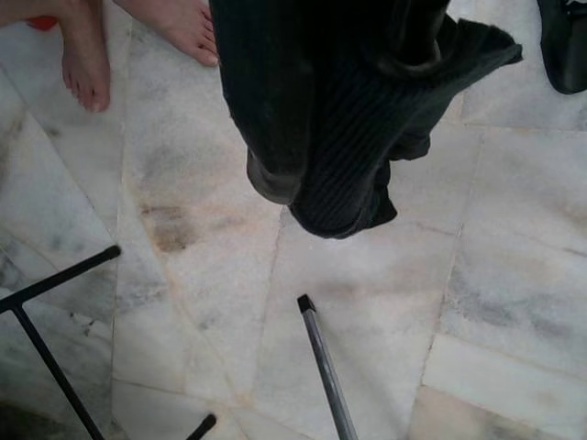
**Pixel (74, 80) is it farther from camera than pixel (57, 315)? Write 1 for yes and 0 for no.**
0

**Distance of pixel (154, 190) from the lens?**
Pixel (154, 190) lies at roughly 70.4 cm from the camera.

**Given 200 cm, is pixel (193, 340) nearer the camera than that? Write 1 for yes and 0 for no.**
1

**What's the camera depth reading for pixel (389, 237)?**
The distance between the lens and pixel (389, 237) is 65.7 cm.

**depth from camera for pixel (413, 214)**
Pixel (413, 214) sits 64.3 cm from the camera.

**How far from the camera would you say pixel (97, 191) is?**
Pixel (97, 191) appears at a camera distance of 72.0 cm.

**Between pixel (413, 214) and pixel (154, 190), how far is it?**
Straight-line distance, pixel (154, 190) to pixel (413, 214): 48.2 cm.

